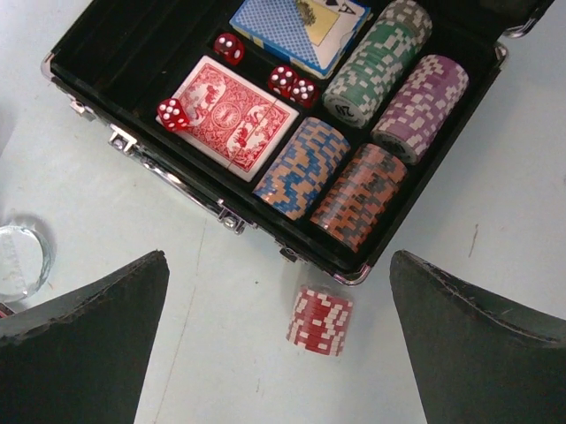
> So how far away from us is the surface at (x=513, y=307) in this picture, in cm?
The scene depth at the surface at (x=513, y=307) is 8.7 cm.
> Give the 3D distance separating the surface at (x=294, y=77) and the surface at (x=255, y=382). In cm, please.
The 3D distance between the surface at (x=294, y=77) and the surface at (x=255, y=382) comes to 23.2 cm.
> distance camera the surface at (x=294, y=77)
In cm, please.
The z-distance from the camera to the surface at (x=294, y=77) is 28.9 cm.
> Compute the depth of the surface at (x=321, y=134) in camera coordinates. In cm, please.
Looking through the camera, the surface at (x=321, y=134) is about 25.7 cm away.
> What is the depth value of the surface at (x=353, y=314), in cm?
The surface at (x=353, y=314) has a depth from the camera of 28.5 cm.
